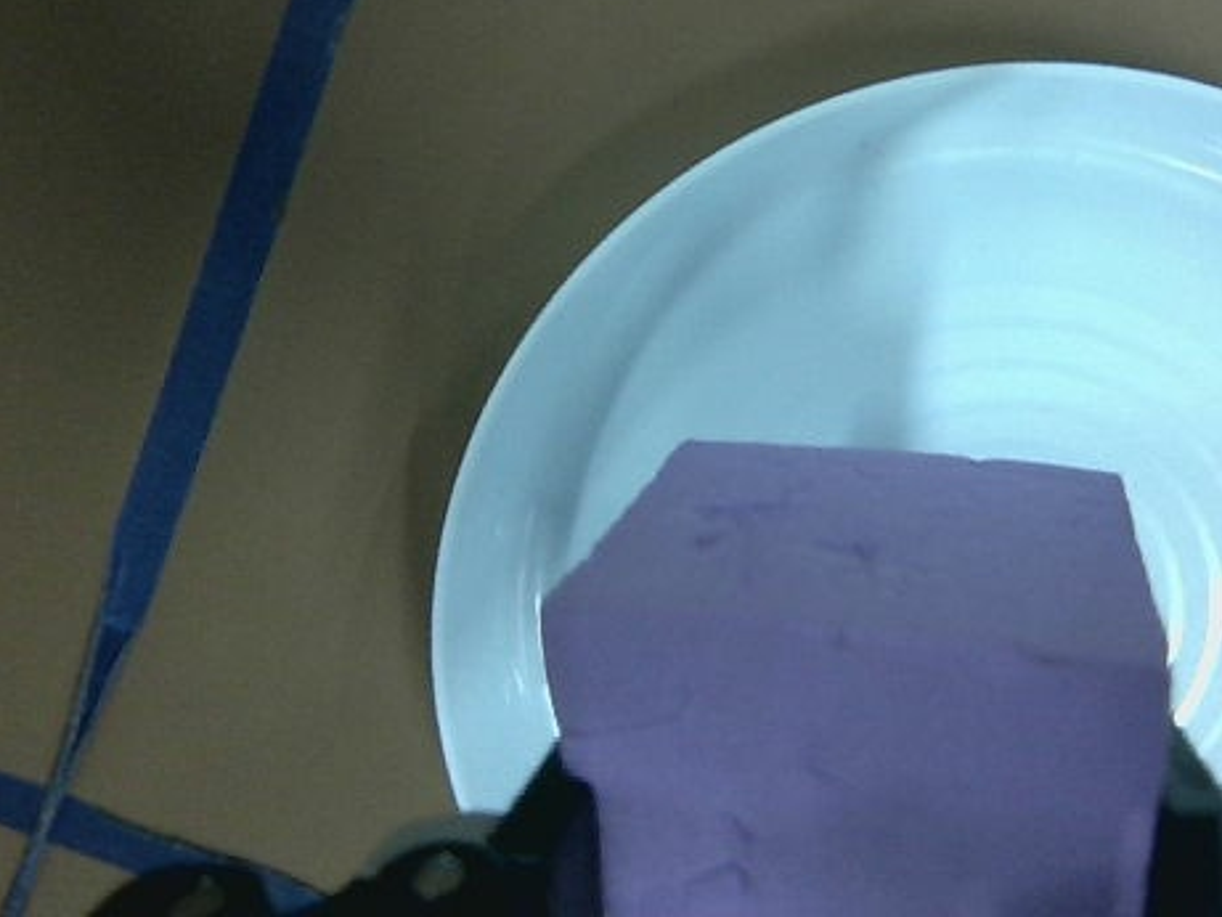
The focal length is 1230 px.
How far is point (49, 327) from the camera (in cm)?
21.2
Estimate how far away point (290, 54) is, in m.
0.206
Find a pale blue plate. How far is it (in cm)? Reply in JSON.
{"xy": [1180, 390], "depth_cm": 21.0}
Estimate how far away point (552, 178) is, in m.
0.208
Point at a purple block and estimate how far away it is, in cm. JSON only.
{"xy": [865, 679], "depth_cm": 11.5}
